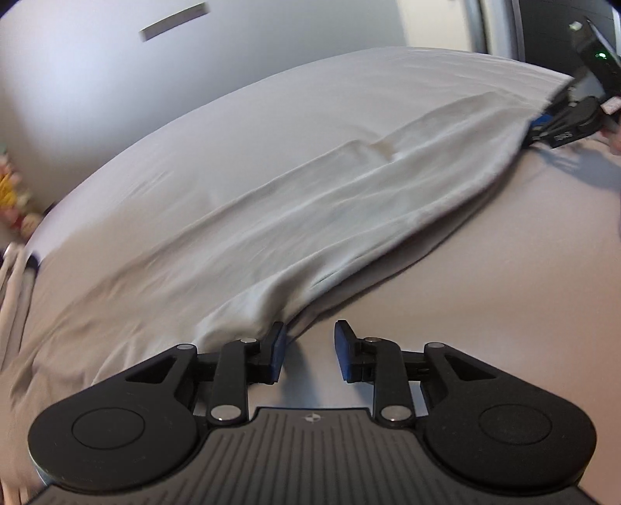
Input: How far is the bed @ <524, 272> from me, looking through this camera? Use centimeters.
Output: The bed @ <524, 272> is at a depth of 14.7 centimeters.
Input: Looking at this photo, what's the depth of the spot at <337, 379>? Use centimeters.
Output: In camera coordinates, the spot at <337, 379> has a depth of 13.9 centimeters.
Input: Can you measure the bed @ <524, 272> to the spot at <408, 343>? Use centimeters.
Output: The segment joining the bed @ <524, 272> and the spot at <408, 343> has a length of 9.1 centimeters.
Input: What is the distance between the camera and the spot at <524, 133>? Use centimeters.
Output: From the viewpoint of this photo, the spot at <524, 133> is 24.8 centimeters away.
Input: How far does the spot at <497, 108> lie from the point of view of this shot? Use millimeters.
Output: The distance from the camera to the spot at <497, 108> is 313 millimeters.
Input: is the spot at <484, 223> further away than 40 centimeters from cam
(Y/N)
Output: N
